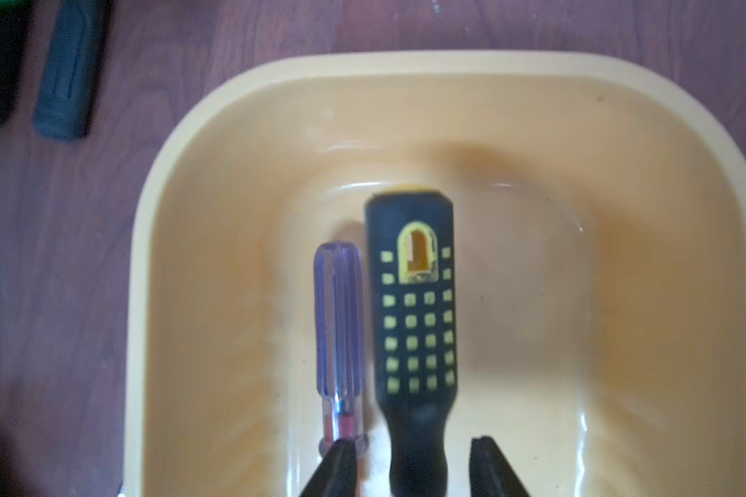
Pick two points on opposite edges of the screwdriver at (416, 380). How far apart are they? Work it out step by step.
Actual size ≈ 2.3 cm
Edge pixels: (375, 383), (456, 379)
Apparent size = √((456 - 375)² + (383 - 379)²) = 81 px
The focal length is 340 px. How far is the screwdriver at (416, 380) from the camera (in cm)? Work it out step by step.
Depth = focal length × actual size / apparent size = 340 × 2.3 / 81 = 9.7 cm
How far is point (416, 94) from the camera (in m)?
0.092
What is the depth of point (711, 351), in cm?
9.3
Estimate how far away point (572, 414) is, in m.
0.139
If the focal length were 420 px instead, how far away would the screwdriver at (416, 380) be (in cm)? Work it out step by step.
Depth = focal length × actual size / apparent size = 420 × 2.3 / 81 = 11.9 cm
